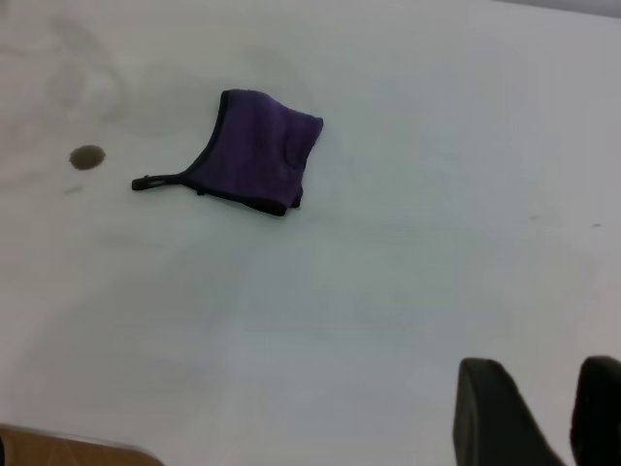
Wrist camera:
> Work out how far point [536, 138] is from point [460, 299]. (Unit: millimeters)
212 mm.
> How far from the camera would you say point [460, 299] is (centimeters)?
51.6 cm.
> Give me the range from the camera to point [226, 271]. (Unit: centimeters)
52.3 cm.
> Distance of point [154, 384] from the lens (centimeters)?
46.9 cm.
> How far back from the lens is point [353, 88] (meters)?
0.643 m.
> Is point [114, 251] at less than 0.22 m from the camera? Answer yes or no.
No.
